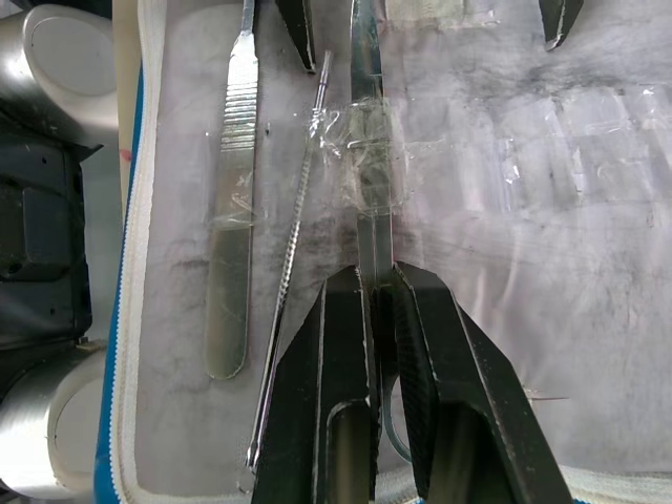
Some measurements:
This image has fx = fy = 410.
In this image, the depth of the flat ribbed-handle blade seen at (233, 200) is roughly 125 mm.
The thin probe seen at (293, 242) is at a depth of 120 mm.
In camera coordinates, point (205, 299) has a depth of 121 mm.
